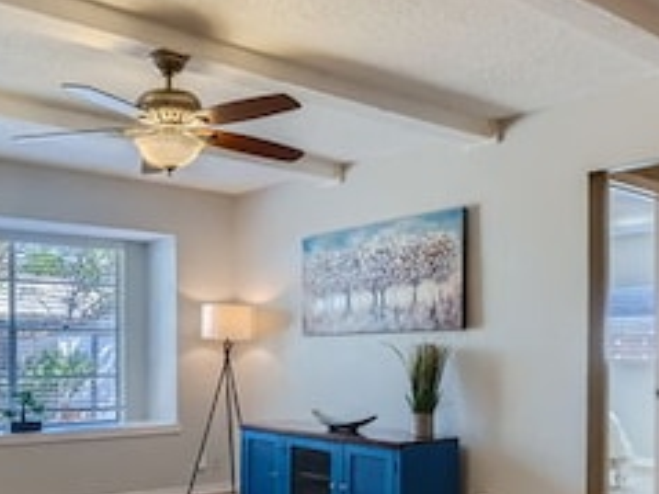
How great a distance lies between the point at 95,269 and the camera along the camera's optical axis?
19.8 feet

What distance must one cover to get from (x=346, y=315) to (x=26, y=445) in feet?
7.34

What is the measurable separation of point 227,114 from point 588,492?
98.2 inches

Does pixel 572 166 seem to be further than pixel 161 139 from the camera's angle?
Yes

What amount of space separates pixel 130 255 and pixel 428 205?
250cm

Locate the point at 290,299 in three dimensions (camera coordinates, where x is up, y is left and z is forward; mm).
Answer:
(-387, 290, 5782)

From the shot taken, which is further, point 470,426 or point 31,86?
point 470,426

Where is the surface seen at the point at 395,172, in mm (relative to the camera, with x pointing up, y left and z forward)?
(424, -377, 5143)

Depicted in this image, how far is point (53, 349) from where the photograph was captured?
18.9ft

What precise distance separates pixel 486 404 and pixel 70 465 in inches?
108

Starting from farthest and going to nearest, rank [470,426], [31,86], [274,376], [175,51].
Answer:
1. [274,376]
2. [470,426]
3. [31,86]
4. [175,51]

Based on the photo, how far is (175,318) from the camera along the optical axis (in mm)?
5934

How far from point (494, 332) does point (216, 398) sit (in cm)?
245

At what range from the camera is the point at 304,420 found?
534 cm

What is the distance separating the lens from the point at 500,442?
4.38 metres

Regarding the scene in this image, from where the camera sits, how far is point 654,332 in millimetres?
4830

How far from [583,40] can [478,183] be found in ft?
4.21

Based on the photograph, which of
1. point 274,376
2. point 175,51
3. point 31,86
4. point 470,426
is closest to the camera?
point 175,51

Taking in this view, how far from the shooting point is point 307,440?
4.71 metres

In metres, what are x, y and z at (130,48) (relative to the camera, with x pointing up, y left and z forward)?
(0.71, 0.74, 3.07)

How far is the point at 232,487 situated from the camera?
6.07 metres

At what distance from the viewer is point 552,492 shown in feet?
13.5
